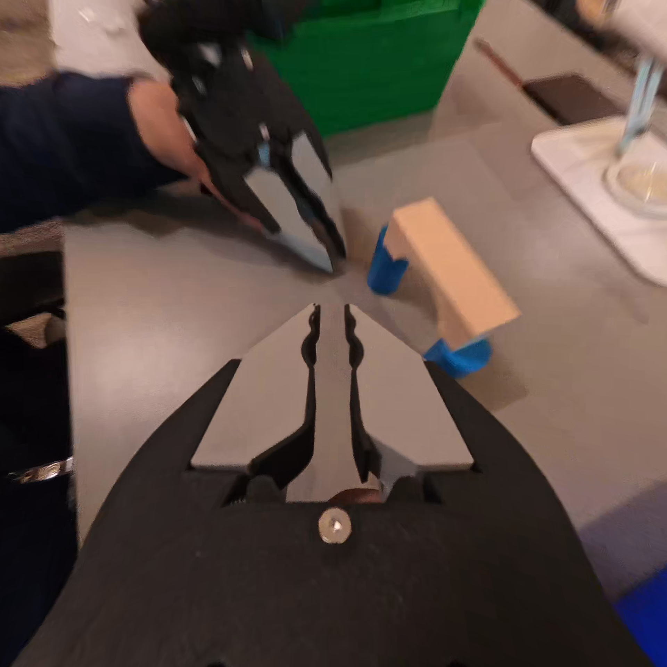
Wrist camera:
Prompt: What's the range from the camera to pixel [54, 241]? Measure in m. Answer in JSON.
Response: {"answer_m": 1.076}

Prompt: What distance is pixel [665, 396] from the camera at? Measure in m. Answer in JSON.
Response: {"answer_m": 0.225}

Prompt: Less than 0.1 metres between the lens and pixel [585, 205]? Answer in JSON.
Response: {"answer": false}

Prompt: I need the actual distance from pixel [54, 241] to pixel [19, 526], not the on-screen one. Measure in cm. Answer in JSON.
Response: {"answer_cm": 129.4}

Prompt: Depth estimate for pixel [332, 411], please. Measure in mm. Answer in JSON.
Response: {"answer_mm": 212}

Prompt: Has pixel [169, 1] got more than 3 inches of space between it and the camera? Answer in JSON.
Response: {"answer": true}

